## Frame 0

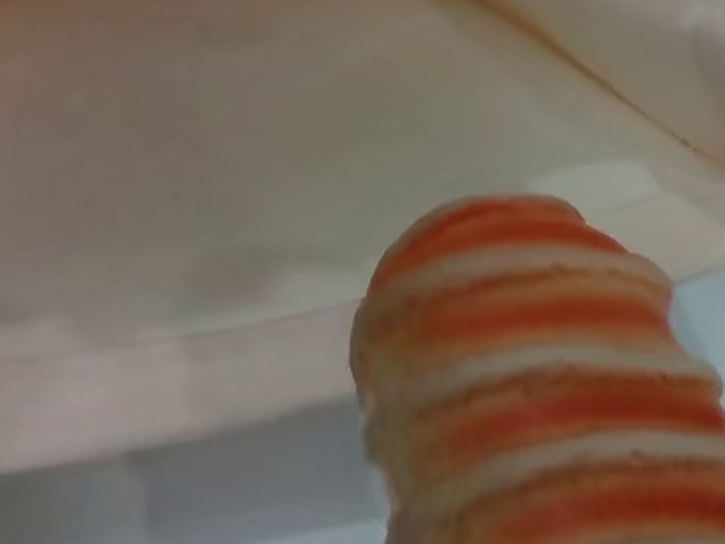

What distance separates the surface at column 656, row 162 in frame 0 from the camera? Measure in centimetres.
35.8
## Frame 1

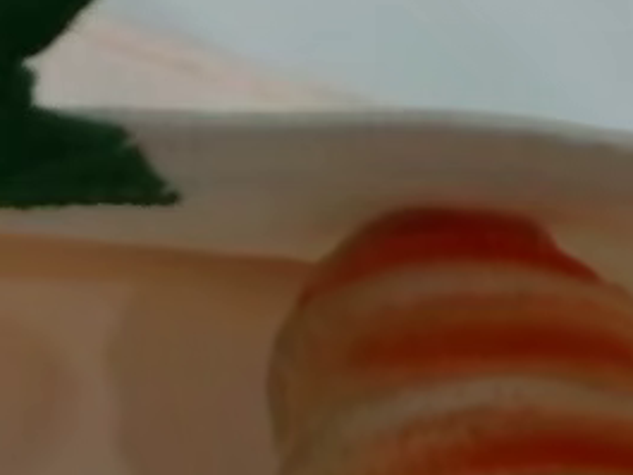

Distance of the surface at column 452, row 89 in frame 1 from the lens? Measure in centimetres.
44.8
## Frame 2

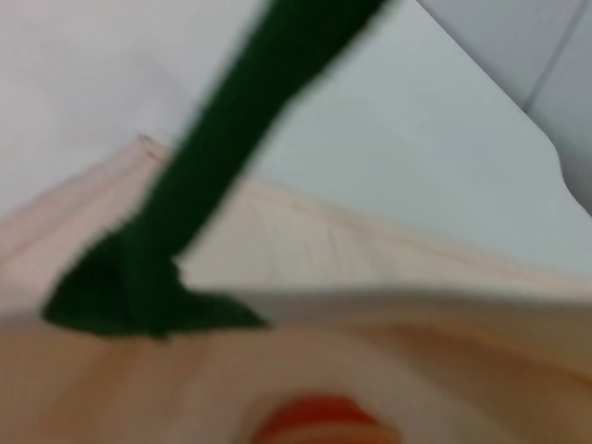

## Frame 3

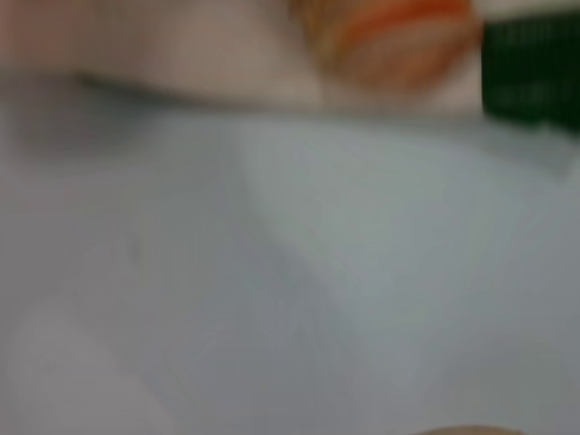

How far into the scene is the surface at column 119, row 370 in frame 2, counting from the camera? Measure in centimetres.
31.4
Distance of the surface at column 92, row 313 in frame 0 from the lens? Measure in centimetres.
32.5
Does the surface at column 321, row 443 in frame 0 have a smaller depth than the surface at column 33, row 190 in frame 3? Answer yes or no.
No
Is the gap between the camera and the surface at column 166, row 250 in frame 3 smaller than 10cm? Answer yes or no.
No
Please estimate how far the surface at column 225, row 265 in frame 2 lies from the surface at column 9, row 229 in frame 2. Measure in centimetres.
10.8
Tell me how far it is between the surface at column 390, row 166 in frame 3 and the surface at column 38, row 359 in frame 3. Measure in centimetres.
13.5
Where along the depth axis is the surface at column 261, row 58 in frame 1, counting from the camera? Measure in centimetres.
43.5
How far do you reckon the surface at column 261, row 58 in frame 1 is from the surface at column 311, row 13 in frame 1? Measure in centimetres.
3.0
